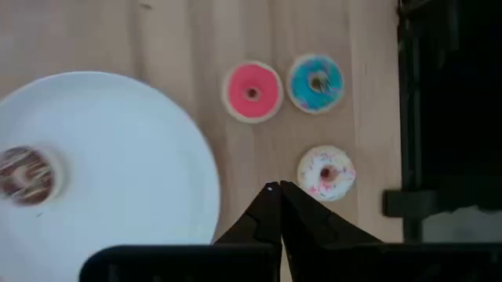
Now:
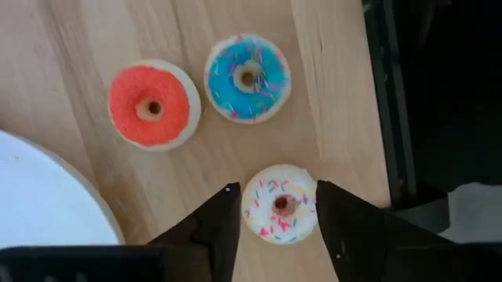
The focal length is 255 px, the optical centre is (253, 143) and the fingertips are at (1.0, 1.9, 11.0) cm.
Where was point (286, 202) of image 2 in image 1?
[329, 172]
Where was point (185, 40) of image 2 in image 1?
[276, 50]
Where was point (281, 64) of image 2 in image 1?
[340, 77]
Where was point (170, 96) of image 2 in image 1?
[267, 88]
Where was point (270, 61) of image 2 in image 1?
[334, 74]
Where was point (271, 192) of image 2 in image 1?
[322, 160]
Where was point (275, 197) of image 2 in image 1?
[322, 167]
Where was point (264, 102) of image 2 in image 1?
[326, 100]
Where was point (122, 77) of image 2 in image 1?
[239, 70]
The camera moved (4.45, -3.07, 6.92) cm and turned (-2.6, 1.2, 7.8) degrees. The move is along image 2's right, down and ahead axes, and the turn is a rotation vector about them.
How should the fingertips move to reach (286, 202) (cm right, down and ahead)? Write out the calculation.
In image 1: (329, 172)
Lens distortion: small
Without the rotation = (329, 172) rotated by (2.6, -1.2, -7.8) degrees = (325, 150)
Shift in y = 150 - 202 = -52 px
Pixels from centre = 150 - 143 = 7 px
Depth = (focal length * move down - pixels from centre * move ahead) / shift = (255 * (-3.07) - 7 * 6.92) / (-52) = (-782.85 - 48.44) / (-52) = -831.29 / (-52) = 16.0 cm
Right of the camera = (x - centre x) * depth / focal length = (286 - 253) * 16.0 / 255 = 2.1 cm
Down from the camera = (y - centre y) * depth / focal length = (202 - 143) * 16.0 / 255 = 3.7 cm
From the fingertips = (right, down, depth) - fingertips = (2.1, 3.7, 16.0) - (1.0, 1.9, 11.0) = (1.1, 1.8, 5.0) cm
Would closing now pinch that exact spot? no
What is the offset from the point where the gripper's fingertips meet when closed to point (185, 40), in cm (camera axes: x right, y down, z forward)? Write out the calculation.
In image 1: (276, 50)
Lens distortion: small
Without the rotation = (276, 50) rotated by (2.6, -1.2, -7.8) degrees = (257, 35)
Shift in x = 257 - 185 = 72 px
Pixels from centre = 257 - 253 = 4 px
Depth = (focal length * move right - pixels from centre * move ahead) / shift = (255 * 4.45 - 4 * 6.92) / 72 = (1134.75 - 27.68) / 72 = 1107.07 / 72 = 15.4 cm
Right of the camera = (x - centre x) * depth / focal length = (185 - 253) * 15.4 / 255 = -4.1 cm
Down from the camera = (y - centre y) * depth / focal length = (40 - 143) * 15.4 / 255 = -6.2 cm
From the fingertips = (right, down, depth) - fingertips = (-4.1, -6.2, 15.4) - (1.0, 1.9, 11.0) = (-5.1, -8.1, 4.4) cm
Would closing now pinch that exact spot? no
